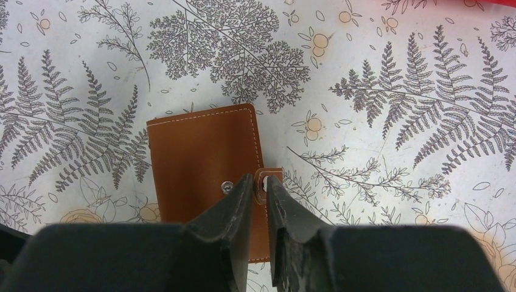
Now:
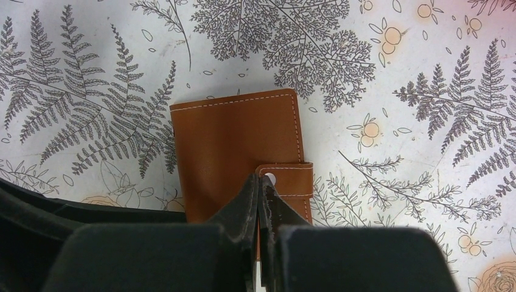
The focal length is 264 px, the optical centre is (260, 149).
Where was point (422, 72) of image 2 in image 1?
[352, 69]
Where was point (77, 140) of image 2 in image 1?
[59, 161]
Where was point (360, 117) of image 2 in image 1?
[302, 114]
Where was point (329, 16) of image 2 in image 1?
[262, 32]
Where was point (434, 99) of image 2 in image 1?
[368, 91]
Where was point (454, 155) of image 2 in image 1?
[395, 139]
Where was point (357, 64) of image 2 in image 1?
[293, 69]
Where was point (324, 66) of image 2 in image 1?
[264, 74]
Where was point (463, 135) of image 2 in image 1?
[400, 120]
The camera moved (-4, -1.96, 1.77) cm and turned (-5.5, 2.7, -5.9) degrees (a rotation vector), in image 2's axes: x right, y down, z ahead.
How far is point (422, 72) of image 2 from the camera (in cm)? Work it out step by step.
Match in image 1: (352, 69)
Lens distortion: small
With the camera's turn undone = (352, 69) rotated by (5.5, -2.7, 5.9) degrees = (350, 52)
Shift in x = 350 - 422 = -72 px
Pixels from centre = 350 - 260 = 90 px
Depth = (focal length * move right - pixels from centre * move ahead) / shift = (264 * (-4) - 90 * 1.77) / (-72) = (-1056 - 159.3) / (-72) = -1215.3 / (-72) = 16.9 cm
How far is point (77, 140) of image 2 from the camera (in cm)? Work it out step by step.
Match in image 1: (59, 161)
Lens distortion: small
With the camera's turn undone = (59, 161) rotated by (5.5, -2.7, 5.9) degrees = (39, 113)
Shift in x = 39 - 77 = -38 px
Pixels from centre = 39 - 260 = -221 px
Depth = (focal length * move right - pixels from centre * move ahead) / shift = (264 * (-4) - (-221) * 1.77) / (-38) = (-1056 - (-391.17)) / (-38) = -664.83 / (-38) = 17.5 cm
